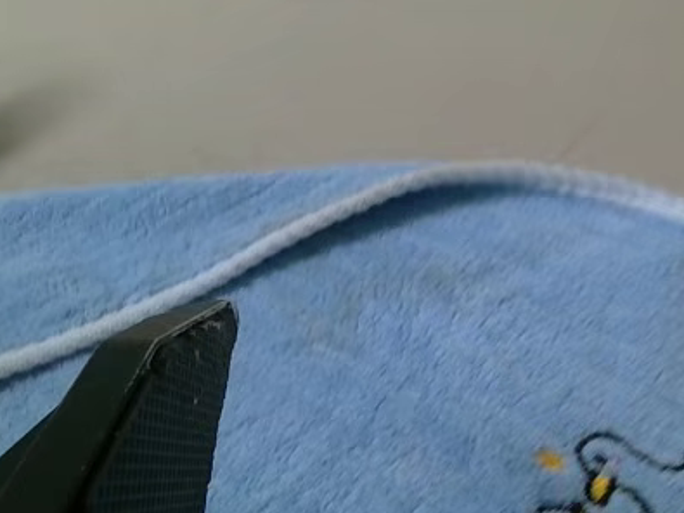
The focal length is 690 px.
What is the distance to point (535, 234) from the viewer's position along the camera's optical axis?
0.220 metres

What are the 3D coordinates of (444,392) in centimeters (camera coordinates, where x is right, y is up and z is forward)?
(2.8, -3.8, 18.6)

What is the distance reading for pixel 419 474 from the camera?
17.2 cm

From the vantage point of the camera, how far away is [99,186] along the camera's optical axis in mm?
301

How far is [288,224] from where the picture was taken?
0.251m

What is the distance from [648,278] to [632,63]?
0.390ft

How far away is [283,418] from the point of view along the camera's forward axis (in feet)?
0.640

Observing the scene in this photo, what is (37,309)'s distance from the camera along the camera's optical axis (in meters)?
0.259

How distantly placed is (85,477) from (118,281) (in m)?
0.202

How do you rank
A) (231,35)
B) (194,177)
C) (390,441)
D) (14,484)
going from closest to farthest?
(14,484) < (390,441) < (194,177) < (231,35)

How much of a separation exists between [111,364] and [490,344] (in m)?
0.137

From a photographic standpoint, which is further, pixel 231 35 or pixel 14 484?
pixel 231 35

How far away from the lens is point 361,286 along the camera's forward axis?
222 mm

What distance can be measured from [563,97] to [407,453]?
0.163 m

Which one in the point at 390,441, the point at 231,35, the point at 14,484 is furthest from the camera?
the point at 231,35

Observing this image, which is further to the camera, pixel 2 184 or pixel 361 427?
pixel 2 184

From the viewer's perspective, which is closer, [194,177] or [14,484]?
[14,484]

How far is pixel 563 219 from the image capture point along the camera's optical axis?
0.221m

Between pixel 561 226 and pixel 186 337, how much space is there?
6.43 inches

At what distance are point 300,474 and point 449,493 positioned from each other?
0.133ft

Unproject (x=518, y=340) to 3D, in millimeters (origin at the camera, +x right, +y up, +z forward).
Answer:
(51, -24, 193)

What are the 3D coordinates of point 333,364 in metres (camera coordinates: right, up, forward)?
(-0.002, -0.032, 0.203)

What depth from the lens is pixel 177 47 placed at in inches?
15.86
